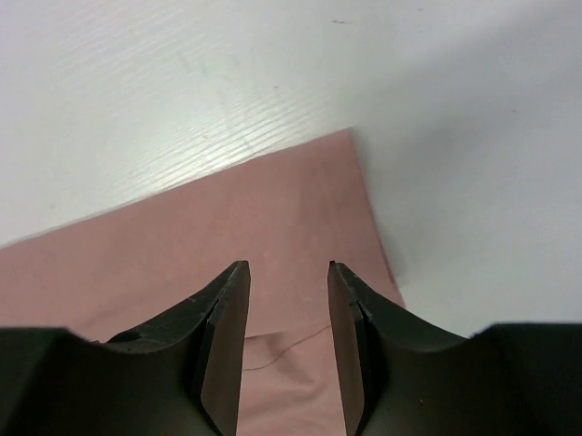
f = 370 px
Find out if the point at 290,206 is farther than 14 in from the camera no
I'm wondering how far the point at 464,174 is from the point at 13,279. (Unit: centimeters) 33.7 cm
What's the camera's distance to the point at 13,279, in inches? 11.0 in
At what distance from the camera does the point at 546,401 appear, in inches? 1.2 in
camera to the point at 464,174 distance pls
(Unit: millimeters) 231 mm
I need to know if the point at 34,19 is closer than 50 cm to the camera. yes
